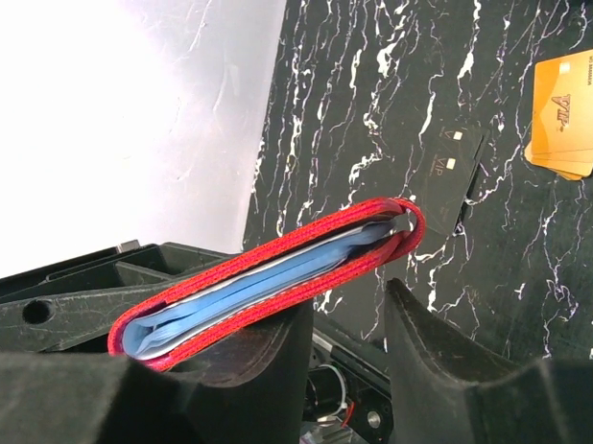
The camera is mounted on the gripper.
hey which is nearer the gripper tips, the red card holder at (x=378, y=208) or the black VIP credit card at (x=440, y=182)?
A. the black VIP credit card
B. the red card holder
B
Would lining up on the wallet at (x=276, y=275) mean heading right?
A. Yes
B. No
B
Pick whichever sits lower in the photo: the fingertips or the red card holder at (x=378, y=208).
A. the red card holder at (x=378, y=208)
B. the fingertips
B
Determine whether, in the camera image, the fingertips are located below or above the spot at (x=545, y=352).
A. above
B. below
A
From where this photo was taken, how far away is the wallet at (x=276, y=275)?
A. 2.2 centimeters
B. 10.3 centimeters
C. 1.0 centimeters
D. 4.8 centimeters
B
